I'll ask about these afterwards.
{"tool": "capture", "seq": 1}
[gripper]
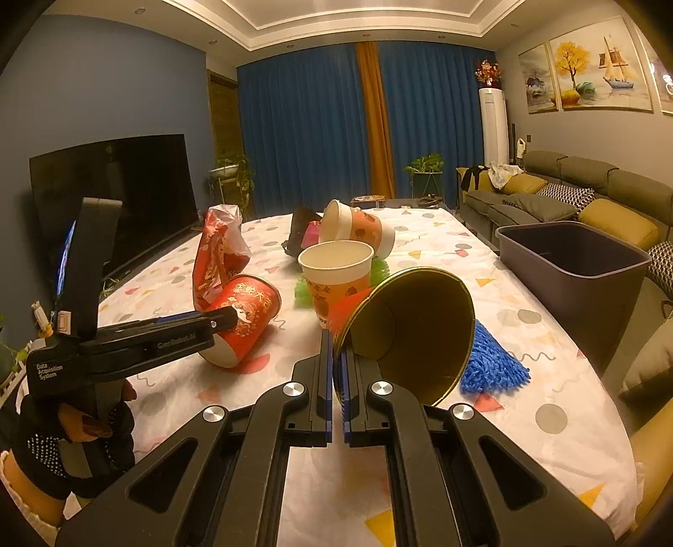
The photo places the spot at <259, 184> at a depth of 11 ft.
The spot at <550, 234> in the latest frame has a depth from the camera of 1 ft.
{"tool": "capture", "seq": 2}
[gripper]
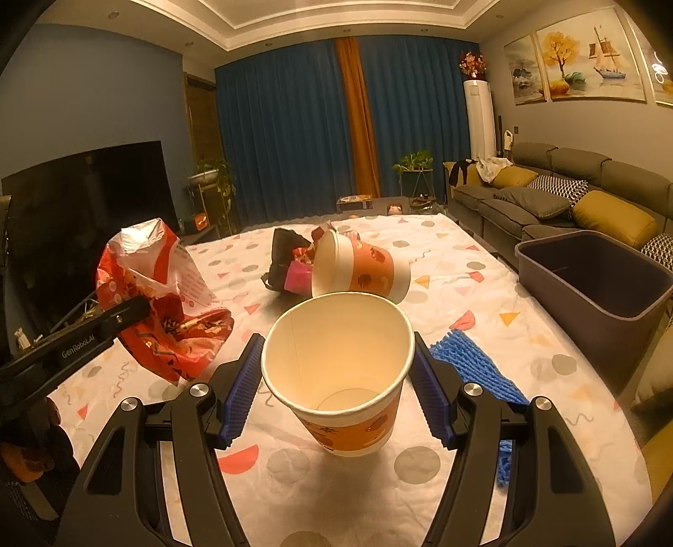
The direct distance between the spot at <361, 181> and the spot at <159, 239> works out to 10 ft.
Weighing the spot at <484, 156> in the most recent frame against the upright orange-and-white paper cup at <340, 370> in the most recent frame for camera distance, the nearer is the upright orange-and-white paper cup at <340, 370> in the most recent frame.
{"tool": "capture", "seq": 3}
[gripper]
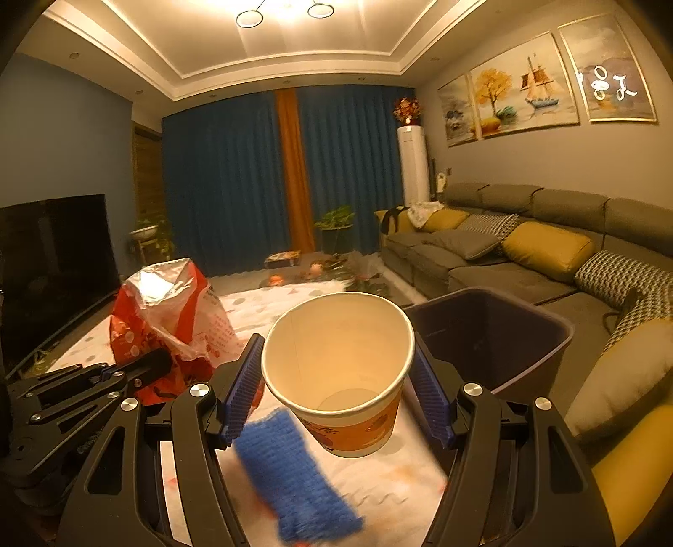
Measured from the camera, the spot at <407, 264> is 7 ft away.
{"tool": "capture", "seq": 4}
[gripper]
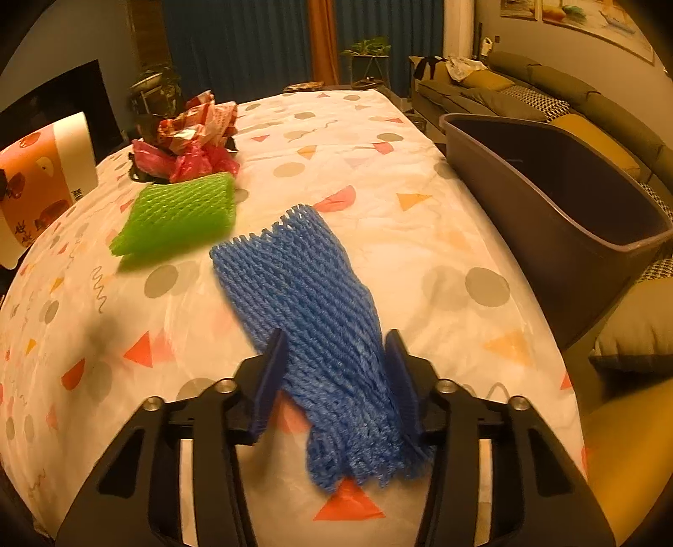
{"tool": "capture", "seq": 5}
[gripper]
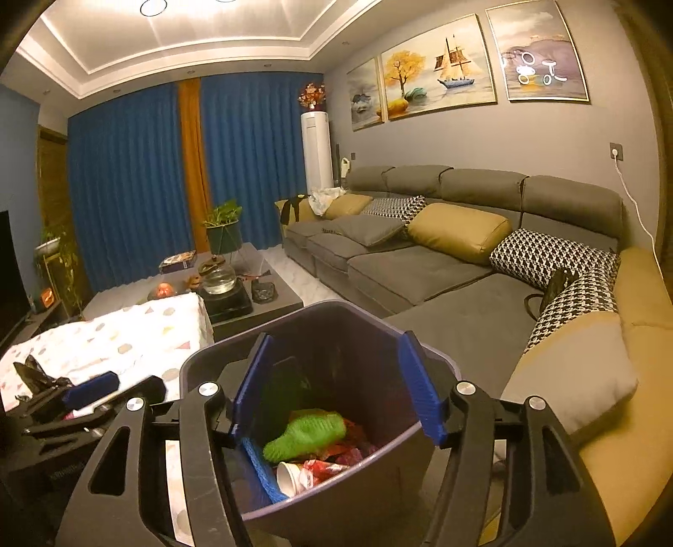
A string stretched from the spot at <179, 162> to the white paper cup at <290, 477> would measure 10 ft.
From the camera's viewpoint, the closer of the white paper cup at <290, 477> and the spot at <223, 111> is the white paper cup at <290, 477>.
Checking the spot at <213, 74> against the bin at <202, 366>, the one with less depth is the bin at <202, 366>.
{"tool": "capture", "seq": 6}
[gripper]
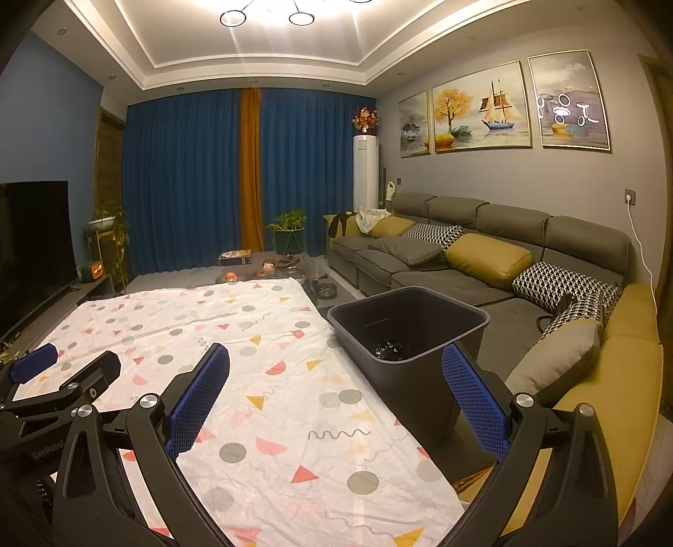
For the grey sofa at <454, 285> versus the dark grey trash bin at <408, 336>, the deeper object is the grey sofa.
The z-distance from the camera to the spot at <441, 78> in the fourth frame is 6 ft.
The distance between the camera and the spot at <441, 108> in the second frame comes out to 8 ft.
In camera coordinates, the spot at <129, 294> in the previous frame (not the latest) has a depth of 7 ft.
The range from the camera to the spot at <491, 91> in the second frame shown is 7 ft.
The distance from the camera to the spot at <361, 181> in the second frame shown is 10 ft.
